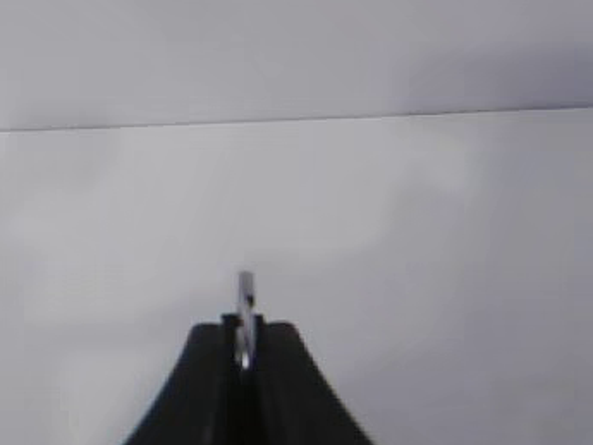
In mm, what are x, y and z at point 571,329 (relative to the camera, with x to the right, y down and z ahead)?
(88, 34, 279)

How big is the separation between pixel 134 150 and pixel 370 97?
12.1 cm

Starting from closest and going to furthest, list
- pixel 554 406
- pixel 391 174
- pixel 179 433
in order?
pixel 179 433 < pixel 554 406 < pixel 391 174

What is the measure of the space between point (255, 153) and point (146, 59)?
0.064 meters

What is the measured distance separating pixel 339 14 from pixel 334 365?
131 mm

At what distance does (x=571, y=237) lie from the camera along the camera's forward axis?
30.0cm

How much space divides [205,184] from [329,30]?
0.091 m

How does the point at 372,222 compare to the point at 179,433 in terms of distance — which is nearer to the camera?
the point at 179,433

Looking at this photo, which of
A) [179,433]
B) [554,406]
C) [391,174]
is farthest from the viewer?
[391,174]

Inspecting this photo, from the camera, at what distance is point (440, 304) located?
29.9cm

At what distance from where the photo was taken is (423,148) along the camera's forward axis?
34.7cm

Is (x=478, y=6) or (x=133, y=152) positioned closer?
(x=478, y=6)

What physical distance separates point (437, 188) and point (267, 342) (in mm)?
234

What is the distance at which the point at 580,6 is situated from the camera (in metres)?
0.292

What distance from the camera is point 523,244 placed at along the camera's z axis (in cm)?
30.4

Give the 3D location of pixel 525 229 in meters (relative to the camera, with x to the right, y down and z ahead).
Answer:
(0.082, 0.002, 0.308)

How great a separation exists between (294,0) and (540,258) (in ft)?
0.429

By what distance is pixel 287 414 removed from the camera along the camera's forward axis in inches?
3.59

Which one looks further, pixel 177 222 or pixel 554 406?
pixel 177 222

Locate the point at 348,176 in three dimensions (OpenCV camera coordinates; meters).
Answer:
(0.021, -0.019, 0.351)

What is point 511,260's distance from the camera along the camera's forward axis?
11.88 inches

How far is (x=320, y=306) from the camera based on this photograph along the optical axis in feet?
1.032

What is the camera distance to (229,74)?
1.194ft
